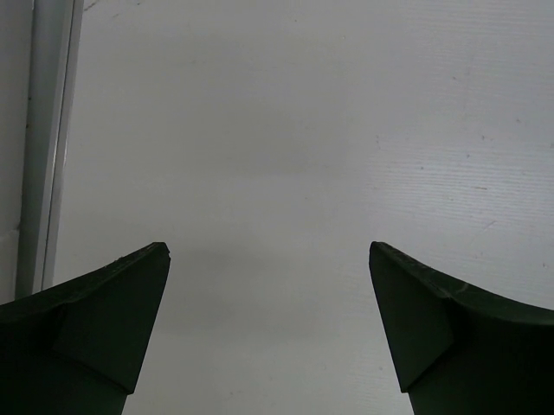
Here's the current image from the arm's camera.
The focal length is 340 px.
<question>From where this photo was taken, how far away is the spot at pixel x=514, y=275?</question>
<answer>about 28.2 cm</answer>
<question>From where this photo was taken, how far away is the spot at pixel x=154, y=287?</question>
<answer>about 13.6 cm</answer>
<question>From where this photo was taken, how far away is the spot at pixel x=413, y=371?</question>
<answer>about 10.2 cm</answer>
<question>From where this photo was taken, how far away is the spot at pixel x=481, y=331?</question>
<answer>about 6.7 cm</answer>
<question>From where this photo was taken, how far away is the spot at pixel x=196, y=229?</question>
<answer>about 32.3 cm</answer>
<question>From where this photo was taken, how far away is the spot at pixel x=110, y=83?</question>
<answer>about 34.0 cm</answer>
